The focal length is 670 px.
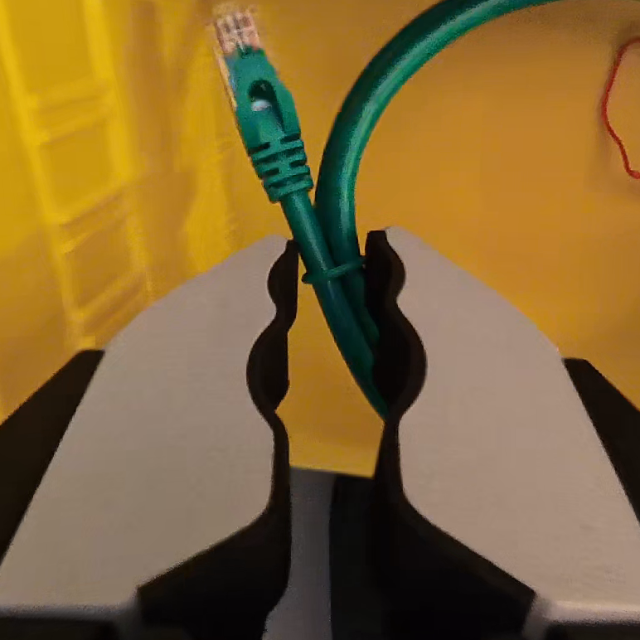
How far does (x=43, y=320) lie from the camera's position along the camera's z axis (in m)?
0.14

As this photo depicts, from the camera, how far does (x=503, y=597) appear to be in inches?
2.58

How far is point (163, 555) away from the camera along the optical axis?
6.9 centimetres

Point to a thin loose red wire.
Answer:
(610, 112)

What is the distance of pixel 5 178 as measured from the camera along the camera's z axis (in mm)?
124

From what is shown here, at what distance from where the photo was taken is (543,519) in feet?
0.24

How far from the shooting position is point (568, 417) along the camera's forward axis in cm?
8.5
